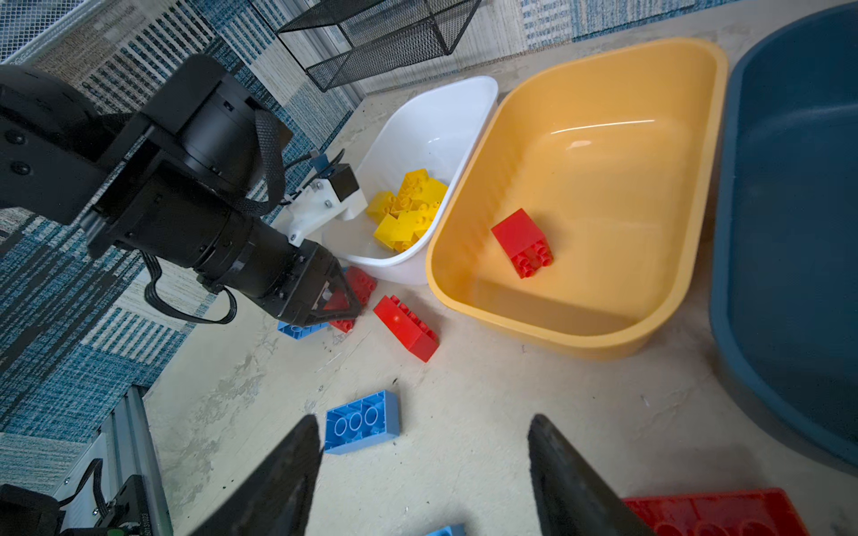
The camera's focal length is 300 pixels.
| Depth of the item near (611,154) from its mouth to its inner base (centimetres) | 6 cm |
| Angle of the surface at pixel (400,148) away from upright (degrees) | 10 degrees |
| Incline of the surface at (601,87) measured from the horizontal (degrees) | 82 degrees |
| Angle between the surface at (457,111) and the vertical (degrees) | 10 degrees |
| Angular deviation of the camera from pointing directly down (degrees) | 45 degrees |
